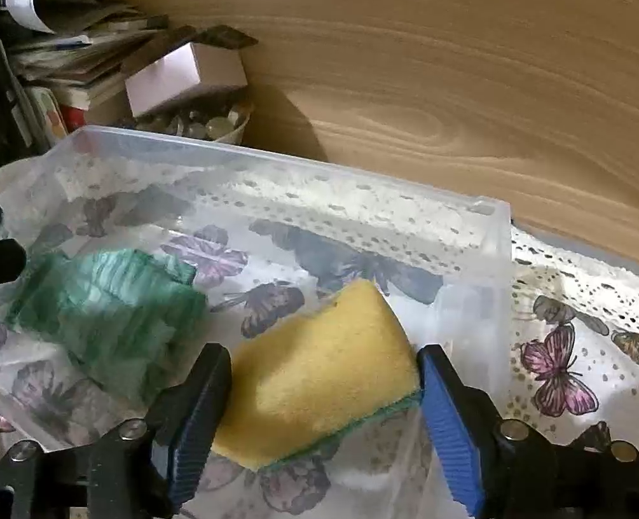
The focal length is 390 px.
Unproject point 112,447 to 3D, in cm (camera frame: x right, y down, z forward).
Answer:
(-4.2, 3.8, 6.5)

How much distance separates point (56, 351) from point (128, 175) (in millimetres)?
137

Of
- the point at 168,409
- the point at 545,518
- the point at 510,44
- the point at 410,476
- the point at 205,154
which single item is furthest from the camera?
the point at 510,44

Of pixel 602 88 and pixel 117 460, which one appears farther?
pixel 602 88

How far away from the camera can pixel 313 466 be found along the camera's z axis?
152 millimetres

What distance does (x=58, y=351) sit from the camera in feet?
0.592

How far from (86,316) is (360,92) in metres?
0.246

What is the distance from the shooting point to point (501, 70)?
0.233 meters

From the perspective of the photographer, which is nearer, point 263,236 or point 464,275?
point 464,275

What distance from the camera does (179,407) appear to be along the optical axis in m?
0.082

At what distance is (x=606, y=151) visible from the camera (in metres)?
0.234

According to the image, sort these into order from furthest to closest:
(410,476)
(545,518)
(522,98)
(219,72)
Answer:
1. (219,72)
2. (522,98)
3. (410,476)
4. (545,518)

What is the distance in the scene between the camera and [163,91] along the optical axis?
0.254 m

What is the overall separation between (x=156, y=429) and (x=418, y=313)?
0.165 metres

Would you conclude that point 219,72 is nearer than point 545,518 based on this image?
No

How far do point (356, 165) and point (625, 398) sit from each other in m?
0.271

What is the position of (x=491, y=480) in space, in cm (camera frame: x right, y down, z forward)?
(3.2, 4.2, 6.0)

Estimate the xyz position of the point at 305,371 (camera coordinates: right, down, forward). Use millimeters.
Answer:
(-4, 32, 109)

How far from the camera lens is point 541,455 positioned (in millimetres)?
63

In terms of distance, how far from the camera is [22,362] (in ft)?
0.564

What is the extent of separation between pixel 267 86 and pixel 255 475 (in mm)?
287

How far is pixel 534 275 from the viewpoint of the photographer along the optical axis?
0.222 metres

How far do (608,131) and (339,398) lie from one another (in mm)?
277
